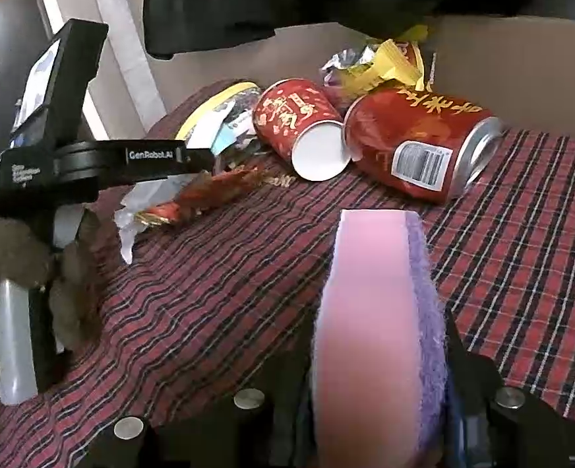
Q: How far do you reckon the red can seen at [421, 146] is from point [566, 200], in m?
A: 0.096 metres.
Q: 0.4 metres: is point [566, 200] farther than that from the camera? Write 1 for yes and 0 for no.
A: 0
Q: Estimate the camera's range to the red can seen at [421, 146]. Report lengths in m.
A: 0.222 metres.
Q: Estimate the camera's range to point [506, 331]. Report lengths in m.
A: 0.156 metres.
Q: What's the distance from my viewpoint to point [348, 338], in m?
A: 0.086 metres.
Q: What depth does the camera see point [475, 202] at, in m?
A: 0.231 metres.
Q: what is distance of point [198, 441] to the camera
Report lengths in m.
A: 0.069 metres.
